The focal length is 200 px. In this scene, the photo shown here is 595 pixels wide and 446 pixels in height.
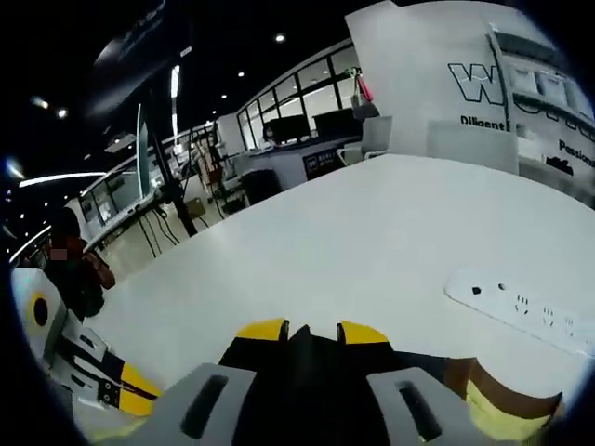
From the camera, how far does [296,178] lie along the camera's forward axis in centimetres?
203.3

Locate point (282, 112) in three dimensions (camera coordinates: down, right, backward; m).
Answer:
(-2.840, -0.598, -4.042)

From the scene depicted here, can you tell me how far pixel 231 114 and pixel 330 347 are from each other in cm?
624.7

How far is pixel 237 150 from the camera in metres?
5.052

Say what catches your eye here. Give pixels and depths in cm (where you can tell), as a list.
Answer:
- table (372, 242): 24.8 cm
- brown collar (483, 386)
- white power strip (521, 311)

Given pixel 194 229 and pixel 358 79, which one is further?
pixel 358 79

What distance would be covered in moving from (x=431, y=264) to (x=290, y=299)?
158mm

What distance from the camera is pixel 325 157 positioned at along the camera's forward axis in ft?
6.422

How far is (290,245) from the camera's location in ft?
0.932

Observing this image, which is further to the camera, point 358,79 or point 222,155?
point 222,155

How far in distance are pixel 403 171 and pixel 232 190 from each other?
3.666m

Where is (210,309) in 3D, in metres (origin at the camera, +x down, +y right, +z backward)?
(0.091, -0.112, -0.196)

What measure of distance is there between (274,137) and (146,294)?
8.529 ft

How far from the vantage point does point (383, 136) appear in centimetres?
160.7

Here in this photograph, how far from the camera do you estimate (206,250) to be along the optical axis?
0.331 meters

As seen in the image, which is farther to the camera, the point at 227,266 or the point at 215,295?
the point at 227,266

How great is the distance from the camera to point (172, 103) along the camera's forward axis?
300.3cm

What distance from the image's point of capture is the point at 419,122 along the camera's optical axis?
5.629 ft
